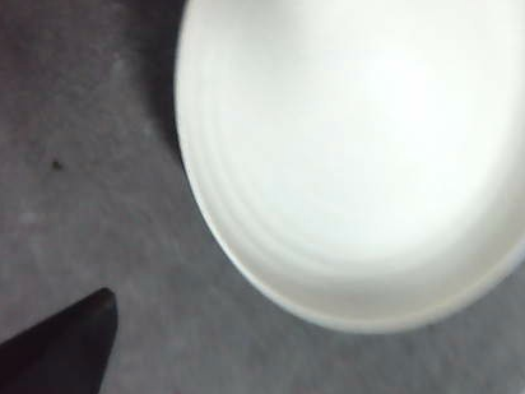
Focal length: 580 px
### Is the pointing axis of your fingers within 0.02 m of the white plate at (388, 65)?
No.

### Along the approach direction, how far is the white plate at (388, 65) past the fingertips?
14.9 cm.

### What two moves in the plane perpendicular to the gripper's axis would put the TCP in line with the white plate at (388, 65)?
2.3 cm to the right, 2.2 cm up.

